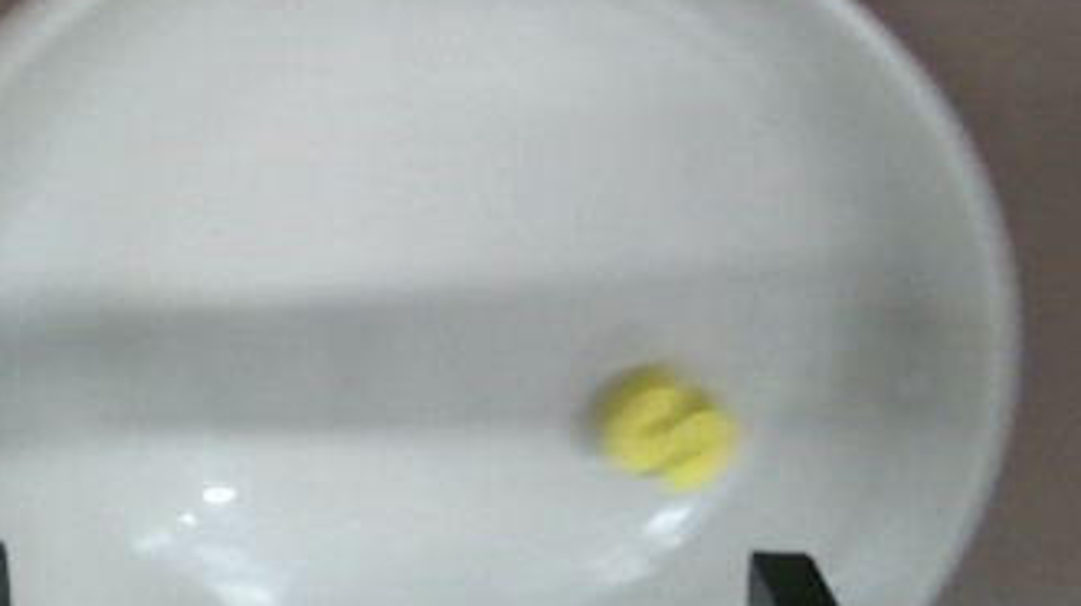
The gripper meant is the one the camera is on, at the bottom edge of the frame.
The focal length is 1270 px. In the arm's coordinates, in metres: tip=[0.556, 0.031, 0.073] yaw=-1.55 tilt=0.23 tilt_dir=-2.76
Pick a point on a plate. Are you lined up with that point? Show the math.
Plate: pixel (250, 286)
Going straight down, the gripper lands at: (376, 324)
Offset right in the picture ≈ -0.022 m
Offset up in the picture ≈ 0.008 m
Picture right, in the arm's axes = (cos(yaw), sin(yaw)) = (cos(-1.55), sin(-1.55)) = (0.021, -1.000)
Picture up, in the arm's axes = (-sin(yaw), cos(yaw)) = (1.000, 0.021)
Move = offset right × picture right + offset up × picture up = -0.022 × (0.021, -1.000) + 0.008 × (1.000, 0.021) = (0.008, 0.022) m
New position = tip + move = (0.556, 0.031) + (0.008, 0.022) = (0.564, 0.053) m
Length of the move = √(0.008² + 0.022²) = 0.023 m
Lined up (within 0.02 m)? 0.023 ≥ 0.02, so no
